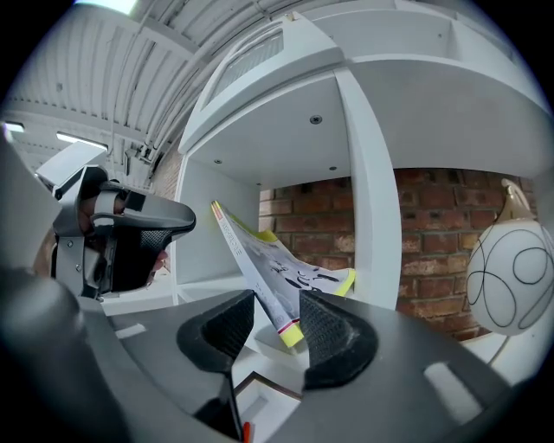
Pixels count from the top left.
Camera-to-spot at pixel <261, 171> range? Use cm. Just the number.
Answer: 26.7
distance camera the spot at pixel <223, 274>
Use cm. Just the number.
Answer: 26.9
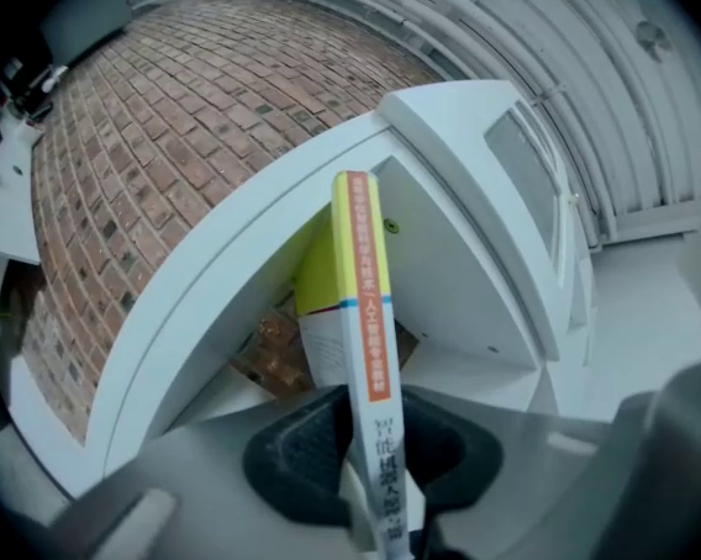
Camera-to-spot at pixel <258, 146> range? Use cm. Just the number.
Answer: 37.1
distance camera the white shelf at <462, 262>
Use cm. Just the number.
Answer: 12.1
